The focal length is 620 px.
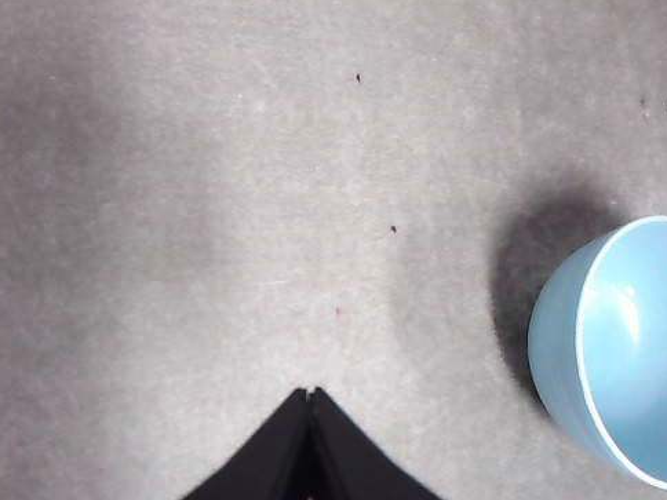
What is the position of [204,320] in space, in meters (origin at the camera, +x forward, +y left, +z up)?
(0.248, 0.052, -0.028)

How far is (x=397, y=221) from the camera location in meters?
0.296

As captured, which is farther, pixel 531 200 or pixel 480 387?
pixel 531 200

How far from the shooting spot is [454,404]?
0.292 metres

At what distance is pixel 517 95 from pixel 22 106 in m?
0.240

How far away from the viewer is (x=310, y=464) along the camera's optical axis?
0.112m

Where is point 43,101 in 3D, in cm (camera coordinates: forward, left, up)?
(23.6, 10.9, 5.6)

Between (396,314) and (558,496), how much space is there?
0.127 metres

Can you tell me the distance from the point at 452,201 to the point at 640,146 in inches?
5.52

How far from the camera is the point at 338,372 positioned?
26.9cm

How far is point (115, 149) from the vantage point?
0.245 meters

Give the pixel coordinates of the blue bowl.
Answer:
(642, 350)

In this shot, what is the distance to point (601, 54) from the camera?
37.3cm

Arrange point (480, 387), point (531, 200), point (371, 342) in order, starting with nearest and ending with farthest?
1. point (371, 342)
2. point (480, 387)
3. point (531, 200)

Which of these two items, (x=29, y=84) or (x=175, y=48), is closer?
(x=29, y=84)

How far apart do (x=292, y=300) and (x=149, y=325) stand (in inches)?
2.40

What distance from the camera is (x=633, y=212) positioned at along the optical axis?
1.202 ft

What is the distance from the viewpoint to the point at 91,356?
0.227 meters
